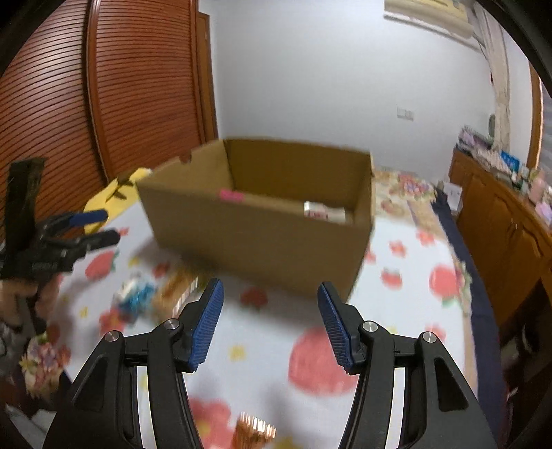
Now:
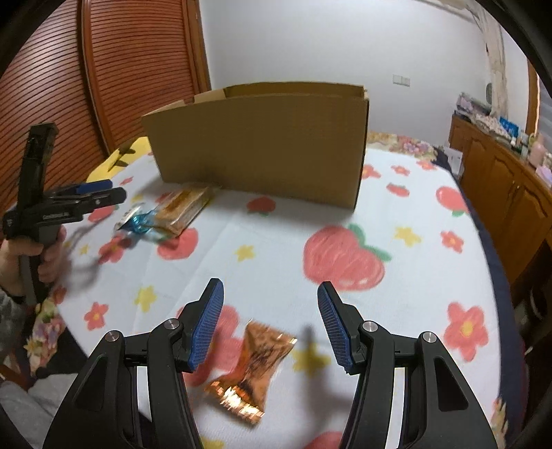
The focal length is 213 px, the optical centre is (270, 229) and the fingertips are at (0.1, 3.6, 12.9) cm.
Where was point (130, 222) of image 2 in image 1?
[129, 303]
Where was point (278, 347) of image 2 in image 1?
[263, 436]
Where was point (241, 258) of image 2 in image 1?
[234, 359]
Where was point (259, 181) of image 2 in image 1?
[255, 269]
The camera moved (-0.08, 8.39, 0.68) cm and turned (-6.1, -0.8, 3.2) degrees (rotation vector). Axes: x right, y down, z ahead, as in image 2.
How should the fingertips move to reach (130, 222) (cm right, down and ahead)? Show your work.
Match in image 1: (129, 303)
Lens distortion: too large to triangulate
Depth ≈ 21.4 cm
Right of the camera ≈ -16.6 cm
Down from the camera ≈ -0.8 cm
Offset = (right, down, depth) - fingertips = (-16.6, -0.8, 21.4) - (0.1, 3.6, 12.9) = (-16.7, -4.4, 8.5) cm
Between the fingers? no
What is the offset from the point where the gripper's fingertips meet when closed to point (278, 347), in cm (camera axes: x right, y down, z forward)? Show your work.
Match in image 1: (263, 436)
Lens distortion: too large to triangulate
Depth ≈ 11.8 cm
Right of the camera ≈ 0.5 cm
Down from the camera ≈ 7.4 cm
Offset = (right, down, depth) - fingertips = (0.5, 7.4, 11.8) - (0.1, 3.6, 12.9) = (0.4, 3.8, -1.1) cm
Between the fingers? no
